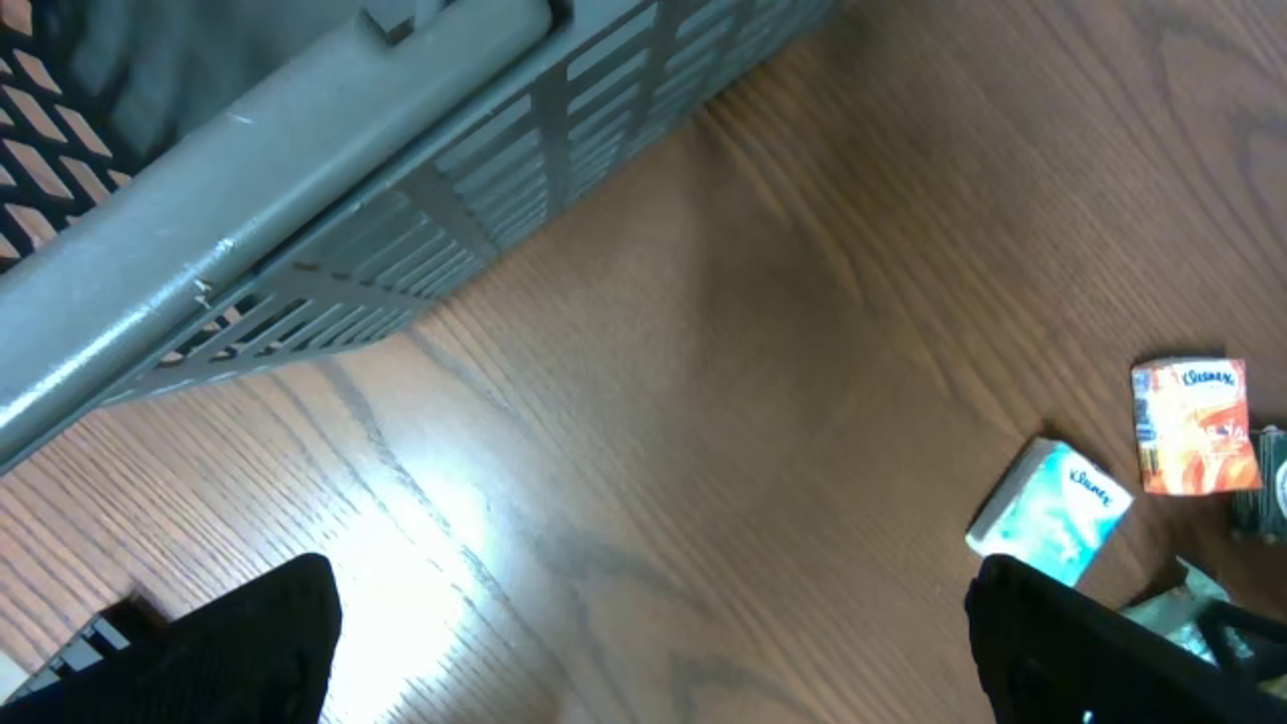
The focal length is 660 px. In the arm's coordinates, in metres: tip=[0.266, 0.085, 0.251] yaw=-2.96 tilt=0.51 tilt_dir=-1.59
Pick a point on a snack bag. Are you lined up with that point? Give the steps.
Snack bag: pixel (1191, 391)
Where the gripper would land: (592, 445)
Offset right in the picture: about 0.325 m
Offset up in the picture: about 0.032 m
Picture right, in the arm's axes = (cos(yaw), sin(yaw)) = (cos(-2.96), sin(-2.96)) = (-0.984, -0.181)
Picture up, in the arm's axes = (-sin(yaw), cos(yaw)) = (0.181, -0.984)
Move = offset right * picture right + offset up * picture up = 0.325 * (-0.984, -0.181) + 0.032 * (0.181, -0.984) = (-0.314, -0.090) m
New position = tip + move = (0.266, 0.085) + (-0.314, -0.090) = (-0.048, -0.005) m
Length of the move = sqrt((-0.314)^2 + (-0.090)^2) = 0.327 m
Lined up (within 0.02 m)? 0.327 >= 0.02, so no
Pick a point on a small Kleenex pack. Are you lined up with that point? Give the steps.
Small Kleenex pack: pixel (1056, 505)
Where the gripper would land: (592, 445)
Offset right in the picture: about 0.247 m
Offset up in the picture: about -0.030 m
Picture right, in the arm's axes = (cos(yaw), sin(yaw)) = (cos(-2.96), sin(-2.96)) = (-0.984, -0.181)
Picture up, in the arm's axes = (-sin(yaw), cos(yaw)) = (0.181, -0.984)
Move = offset right * picture right + offset up * picture up = 0.247 * (-0.984, -0.181) + (-0.030) * (0.181, -0.984) = (-0.248, -0.015) m
New position = tip + move = (0.266, 0.085) + (-0.248, -0.015) = (0.018, 0.070) m
Length of the move = sqrt((-0.248)^2 + (-0.015)^2) = 0.248 m
Lined up (within 0.02 m)? 0.248 >= 0.02, so no
